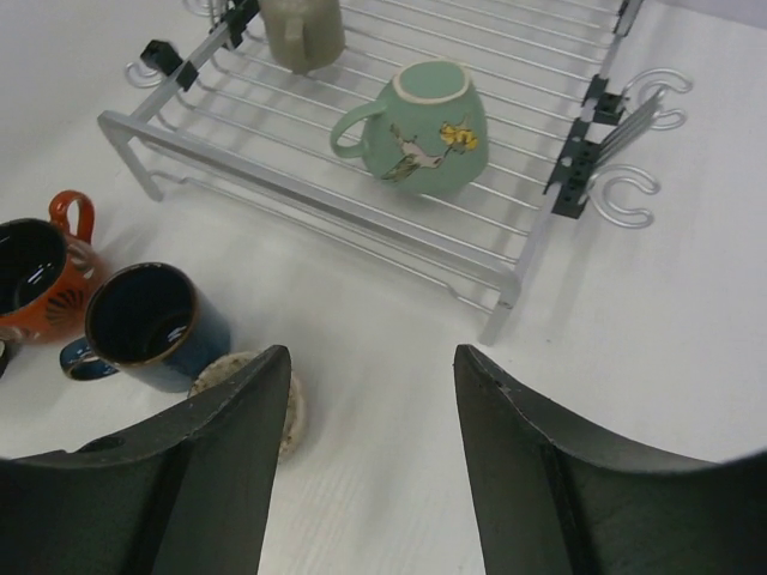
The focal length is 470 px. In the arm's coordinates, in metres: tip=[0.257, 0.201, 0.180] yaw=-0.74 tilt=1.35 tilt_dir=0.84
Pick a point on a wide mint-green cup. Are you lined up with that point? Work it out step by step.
Wide mint-green cup: pixel (424, 132)
Spot straight below the gripper: (384, 444)
Offset right in the image ~ 0.028 m
Offset up in the image ~ 0.176 m
Image right, in the arm's axes = (cos(yaw), sin(yaw)) = (cos(-0.74), sin(-0.74)) = (0.738, -0.674)
Image up, in the arm's axes = (-sin(yaw), cos(yaw)) = (0.674, 0.738)
Move = offset right * image right + offset up * image up = 0.028 * (0.738, -0.674) + 0.176 * (0.674, 0.738) = (0.139, 0.111) m
Goal = tip + move = (0.257, 0.201) + (0.139, 0.111) = (0.396, 0.312) m
Distance to move = sqrt(0.139**2 + 0.111**2) = 0.178 m
Lined up (within 0.02 m)? 0.178 >= 0.02, so no
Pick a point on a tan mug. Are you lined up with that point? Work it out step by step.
Tan mug: pixel (305, 29)
Spot straight below the gripper: (384, 444)
Offset right in the image ~ -0.060 m
Offset up in the image ~ 0.294 m
Image right, in the arm's axes = (cos(yaw), sin(yaw)) = (cos(-0.74), sin(-0.74)) = (0.738, -0.674)
Image up, in the arm's axes = (-sin(yaw), cos(yaw)) = (0.674, 0.738)
Move = offset right * image right + offset up * image up = -0.060 * (0.738, -0.674) + 0.294 * (0.674, 0.738) = (0.154, 0.257) m
Goal = tip + move = (0.257, 0.201) + (0.154, 0.257) = (0.411, 0.458) m
Distance to move = sqrt(0.154**2 + 0.257**2) = 0.300 m
Lined up (within 0.02 m)? 0.300 >= 0.02, so no
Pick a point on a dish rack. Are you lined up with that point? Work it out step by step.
Dish rack: pixel (228, 125)
Spot straight below the gripper: (384, 444)
Offset right in the image ~ -0.142 m
Offset up in the image ~ 0.279 m
Image right, in the arm's axes = (cos(yaw), sin(yaw)) = (cos(-0.74), sin(-0.74)) = (0.738, -0.674)
Image up, in the arm's axes = (-sin(yaw), cos(yaw)) = (0.674, 0.738)
Move = offset right * image right + offset up * image up = -0.142 * (0.738, -0.674) + 0.279 * (0.674, 0.738) = (0.083, 0.302) m
Goal = tip + move = (0.257, 0.201) + (0.083, 0.302) = (0.340, 0.503) m
Distance to move = sqrt(0.083**2 + 0.302**2) = 0.313 m
Lined up (within 0.02 m)? 0.313 >= 0.02, so no
